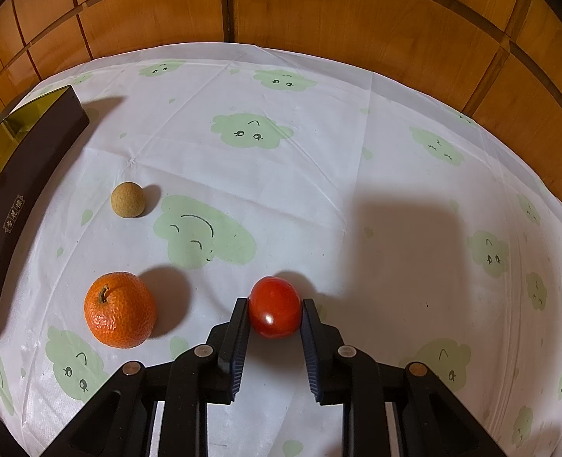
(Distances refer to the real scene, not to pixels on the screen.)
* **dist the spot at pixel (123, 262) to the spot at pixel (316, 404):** 14.1 centimetres
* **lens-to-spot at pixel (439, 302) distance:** 13.2 centimetres
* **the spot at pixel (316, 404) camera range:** 10.1 centimetres
